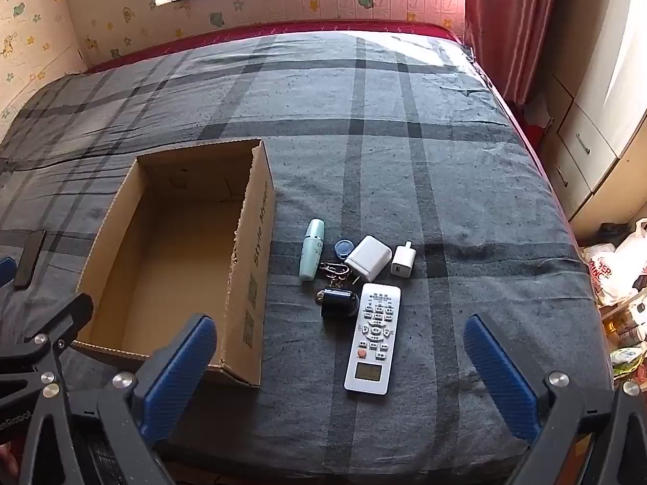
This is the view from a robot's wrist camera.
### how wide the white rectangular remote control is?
4.6cm

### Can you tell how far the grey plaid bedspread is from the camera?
54.8cm

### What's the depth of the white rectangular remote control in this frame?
34.2cm

